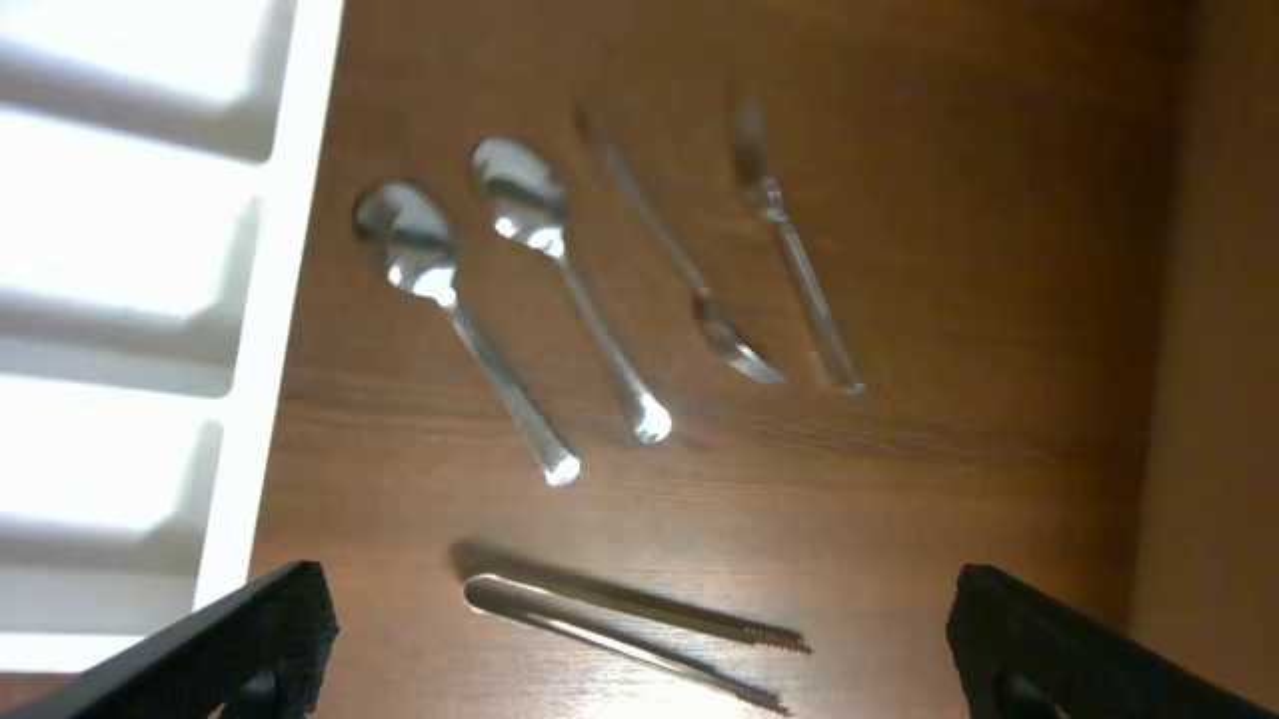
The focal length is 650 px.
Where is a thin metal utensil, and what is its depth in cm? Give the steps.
Pixel: (762, 188)
Endpoints: (736, 108), (841, 390)
Span in the image = √((841 - 736)² + (390 - 108)²) = 301 px
Real span ≈ 19.2 cm
Depth = focal length × real span / span in the image = 650 × 19.2 / 301 = 41.5 cm
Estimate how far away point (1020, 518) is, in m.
0.471
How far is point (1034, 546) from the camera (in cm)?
47.6
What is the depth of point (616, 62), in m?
0.376
